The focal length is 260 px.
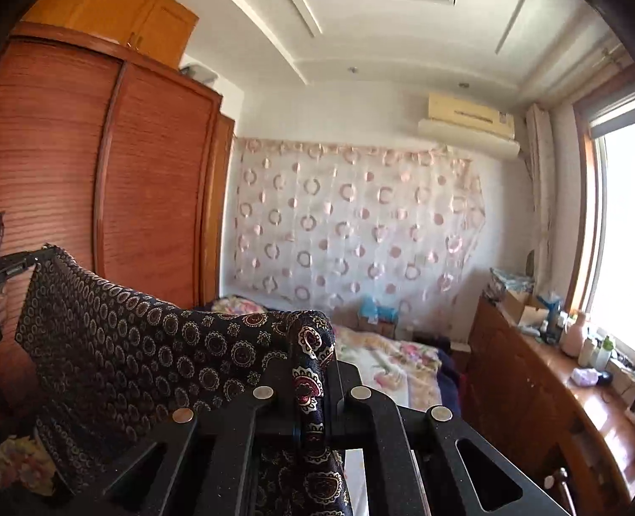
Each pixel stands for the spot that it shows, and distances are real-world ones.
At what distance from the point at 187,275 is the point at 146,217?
0.495 m

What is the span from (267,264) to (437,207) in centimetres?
158.3

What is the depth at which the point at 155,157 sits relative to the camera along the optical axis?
1.034 meters

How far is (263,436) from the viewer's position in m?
0.068

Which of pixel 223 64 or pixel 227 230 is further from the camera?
pixel 227 230

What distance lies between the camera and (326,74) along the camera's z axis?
189.9 centimetres

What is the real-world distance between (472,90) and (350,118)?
1.122 meters

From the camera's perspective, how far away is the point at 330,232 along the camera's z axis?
221.4 cm

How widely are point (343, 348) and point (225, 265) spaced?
157.9 centimetres

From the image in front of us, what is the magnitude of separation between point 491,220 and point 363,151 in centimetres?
124.4

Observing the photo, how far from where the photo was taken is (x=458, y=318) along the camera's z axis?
2.017 m

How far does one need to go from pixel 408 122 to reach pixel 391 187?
2.038 ft

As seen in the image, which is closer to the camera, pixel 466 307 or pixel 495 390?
pixel 495 390

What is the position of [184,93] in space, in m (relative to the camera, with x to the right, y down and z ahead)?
(-0.712, -0.921, 1.080)

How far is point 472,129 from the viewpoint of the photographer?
161.3 cm

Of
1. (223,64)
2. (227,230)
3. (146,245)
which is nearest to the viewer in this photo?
(146,245)

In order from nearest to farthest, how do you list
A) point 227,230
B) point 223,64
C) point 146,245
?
point 146,245 < point 223,64 < point 227,230

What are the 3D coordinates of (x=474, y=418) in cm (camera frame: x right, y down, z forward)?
(105.3, 103.7, 124.4)

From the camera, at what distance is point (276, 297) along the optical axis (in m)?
2.407

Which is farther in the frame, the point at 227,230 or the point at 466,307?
the point at 227,230

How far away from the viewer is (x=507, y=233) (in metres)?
1.826

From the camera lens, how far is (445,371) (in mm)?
1255

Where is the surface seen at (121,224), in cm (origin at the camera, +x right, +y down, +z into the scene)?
(-87.5, -16.9, 92.0)
